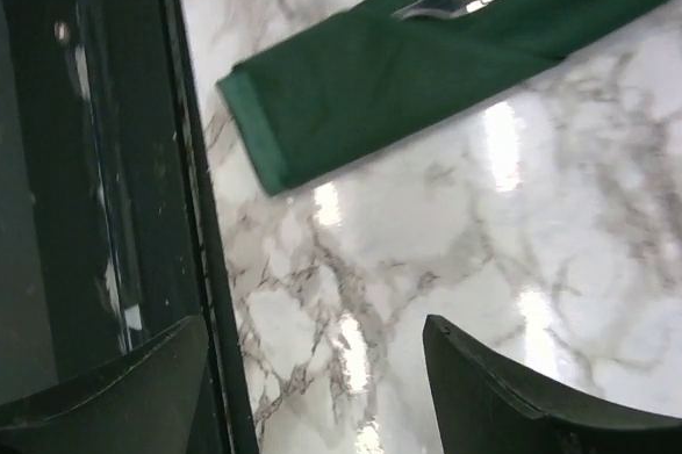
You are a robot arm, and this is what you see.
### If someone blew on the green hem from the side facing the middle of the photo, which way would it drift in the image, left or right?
left

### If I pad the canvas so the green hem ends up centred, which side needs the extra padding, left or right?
left

